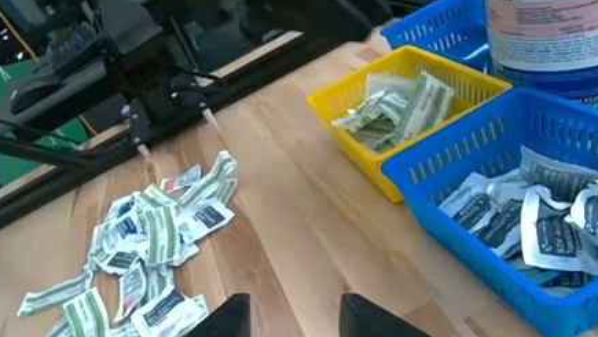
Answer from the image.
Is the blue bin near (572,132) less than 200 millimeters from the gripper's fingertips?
No

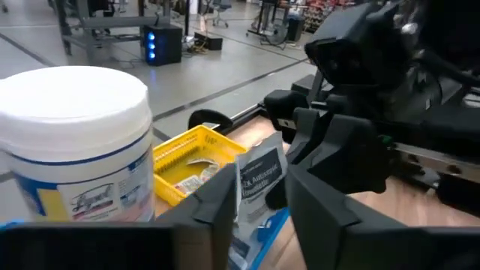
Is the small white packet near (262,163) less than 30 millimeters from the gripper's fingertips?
No

